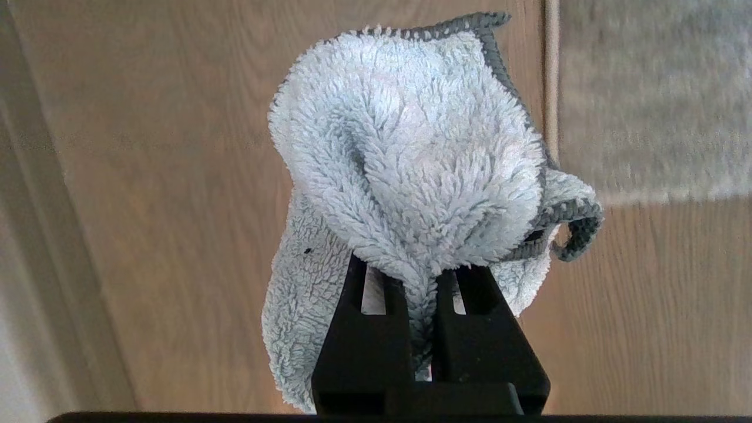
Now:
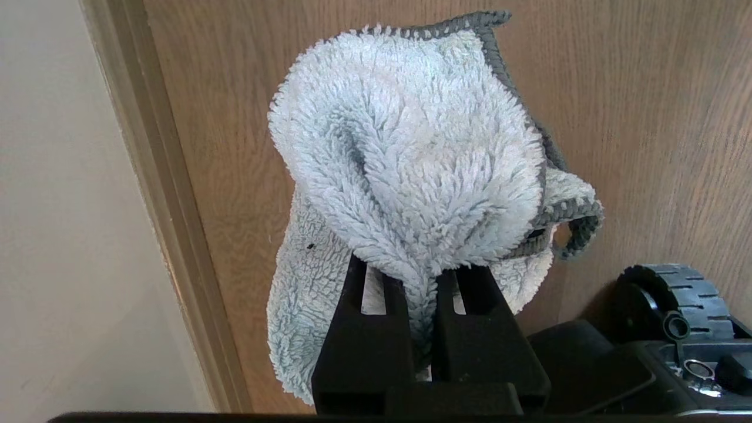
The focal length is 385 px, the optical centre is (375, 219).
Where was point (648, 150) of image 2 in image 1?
[715, 394]
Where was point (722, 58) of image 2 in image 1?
out of view
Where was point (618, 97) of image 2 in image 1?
[672, 342]
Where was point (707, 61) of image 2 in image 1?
out of view
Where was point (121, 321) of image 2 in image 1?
out of view
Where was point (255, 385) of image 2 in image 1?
out of view
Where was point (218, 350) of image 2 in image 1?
out of view
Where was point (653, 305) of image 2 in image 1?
out of view
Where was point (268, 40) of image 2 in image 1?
[239, 300]
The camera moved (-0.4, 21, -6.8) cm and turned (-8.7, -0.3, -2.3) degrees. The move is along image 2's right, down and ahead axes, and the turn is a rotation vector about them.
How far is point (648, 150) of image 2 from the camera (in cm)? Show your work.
Same point in image 1: (715, 394)
Lens distortion: small
Without the rotation = (715, 394) rotated by (8.7, 0.3, 2.3) degrees = (693, 341)
Shift in y = 341 - 150 = 191 px
Pixels from centre = 341 - 219 = 122 px
Depth = (focal length * move down - pixels from centre * move ahead) / shift = (385 * 21 - 122 * (-6.8)) / 191 = (8085 - (-829.6)) / 191 = 8914.6 / 191 = 46.7 cm
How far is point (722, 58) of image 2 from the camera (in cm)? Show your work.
Same point in image 1: out of view, so can't triangulate
Depth by eye: about 41.5 cm
